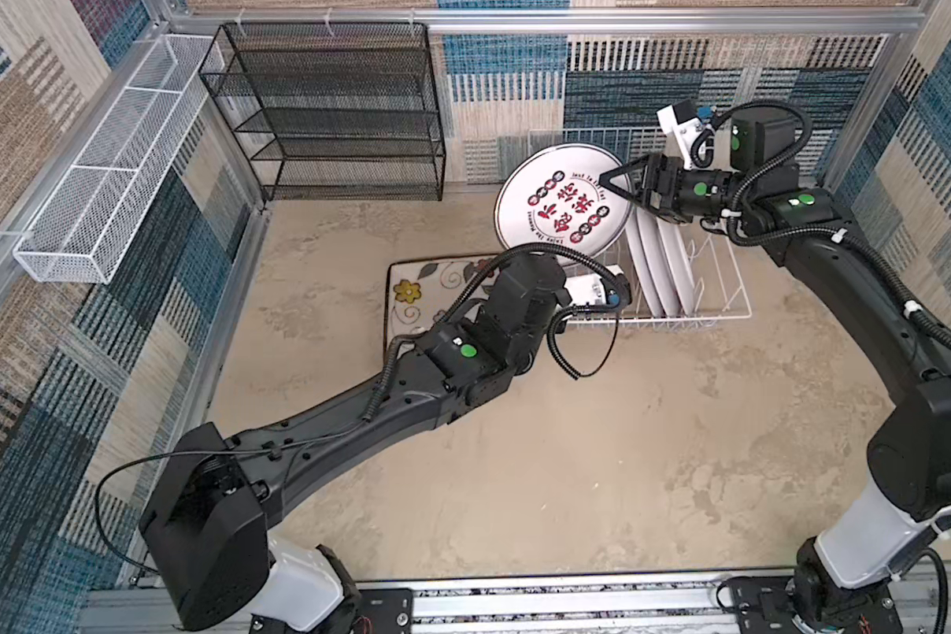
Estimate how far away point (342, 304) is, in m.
1.053
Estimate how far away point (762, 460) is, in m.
0.875
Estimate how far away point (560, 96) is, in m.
1.113
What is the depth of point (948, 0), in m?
0.918
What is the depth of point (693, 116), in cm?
73.0
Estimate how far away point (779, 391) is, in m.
0.946
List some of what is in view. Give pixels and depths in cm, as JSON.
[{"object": "black wire shelf", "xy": [332, 111], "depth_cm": 112.1}]
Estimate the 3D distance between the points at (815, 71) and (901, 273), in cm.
38.9
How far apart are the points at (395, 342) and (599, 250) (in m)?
0.301
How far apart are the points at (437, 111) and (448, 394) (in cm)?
66.2
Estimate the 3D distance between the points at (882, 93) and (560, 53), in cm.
58.8
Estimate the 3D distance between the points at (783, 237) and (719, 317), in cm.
42.6
